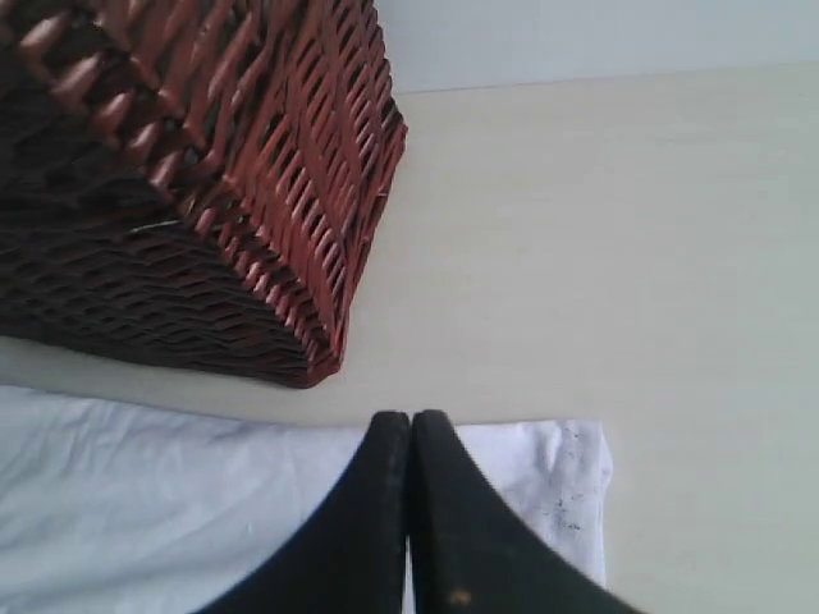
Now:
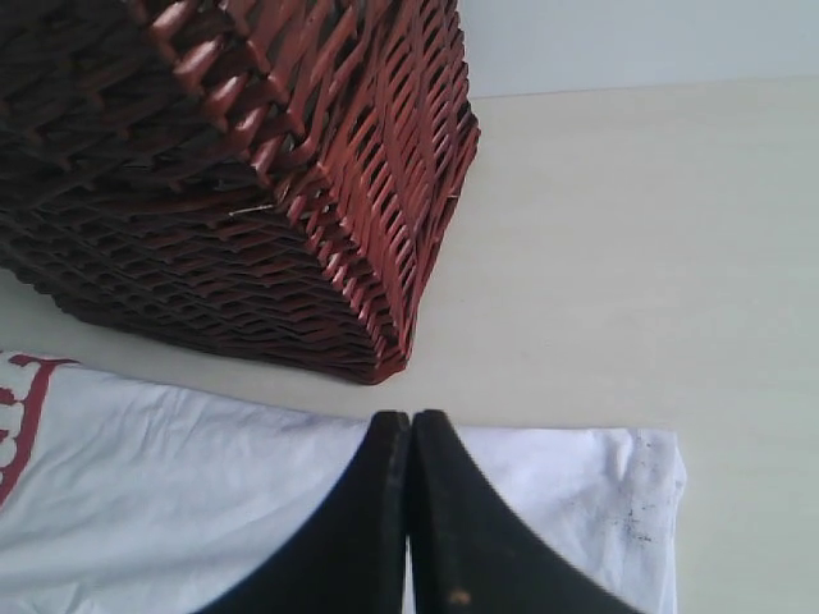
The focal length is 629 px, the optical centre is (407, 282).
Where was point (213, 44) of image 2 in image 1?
[92, 60]
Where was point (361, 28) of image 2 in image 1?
[264, 34]
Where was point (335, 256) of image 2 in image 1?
[255, 265]
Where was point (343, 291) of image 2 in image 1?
[266, 299]
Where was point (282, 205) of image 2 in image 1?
[188, 219]
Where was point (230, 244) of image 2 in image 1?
[142, 258]
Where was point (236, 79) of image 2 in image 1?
[123, 96]
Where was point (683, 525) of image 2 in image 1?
[609, 511]
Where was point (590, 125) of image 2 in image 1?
[517, 119]
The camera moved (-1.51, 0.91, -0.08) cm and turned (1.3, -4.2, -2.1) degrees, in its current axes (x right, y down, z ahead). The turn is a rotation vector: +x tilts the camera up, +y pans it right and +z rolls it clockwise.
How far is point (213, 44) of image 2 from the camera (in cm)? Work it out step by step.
Same point in image 1: (92, 60)
Lens distortion: small
Without the rotation = (92, 60) rotated by (-1.3, 4.2, 2.1) degrees = (158, 73)
Parallax in x = 158 - 213 = -55 px
Pixels from centre = 158 - 407 = -249 px
Depth = (focal length * move right - pixels from centre * move ahead) / parallax = (629 * (-1.51) - (-249) * (-0.08)) / (-55) = (-949.79 - 19.92) / (-55) = -969.71 / (-55) = 17.6 cm
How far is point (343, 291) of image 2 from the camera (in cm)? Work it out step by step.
Same point in image 1: (266, 299)
Lens distortion: small
Without the rotation = (266, 299) rotated by (-1.3, 4.2, 2.1) degrees = (313, 309)
Parallax in x = 313 - 343 = -30 px
Pixels from centre = 313 - 407 = -94 px
Depth = (focal length * move right - pixels from centre * move ahead) / parallax = (629 * (-1.51) - (-94) * (-0.08)) / (-30) = (-949.79 - 7.52) / (-30) = -957.31 / (-30) = 31.9 cm
